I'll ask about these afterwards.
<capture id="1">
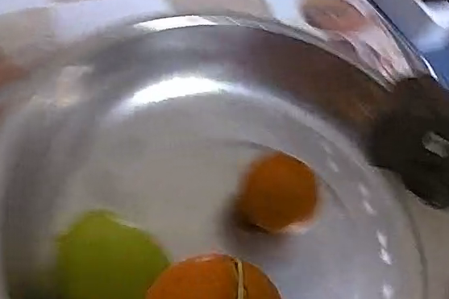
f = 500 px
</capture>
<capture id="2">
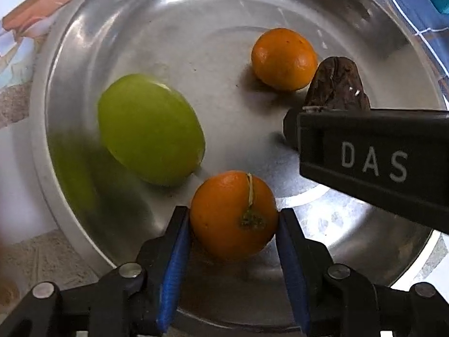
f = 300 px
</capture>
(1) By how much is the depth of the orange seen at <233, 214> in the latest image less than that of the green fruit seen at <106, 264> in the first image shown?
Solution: 6.1 cm
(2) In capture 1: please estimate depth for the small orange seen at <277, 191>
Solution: approx. 20.6 cm
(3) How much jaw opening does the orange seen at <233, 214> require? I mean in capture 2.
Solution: approx. 3.4 cm
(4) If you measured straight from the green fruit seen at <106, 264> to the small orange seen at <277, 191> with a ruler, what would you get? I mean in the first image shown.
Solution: approx. 8.0 cm
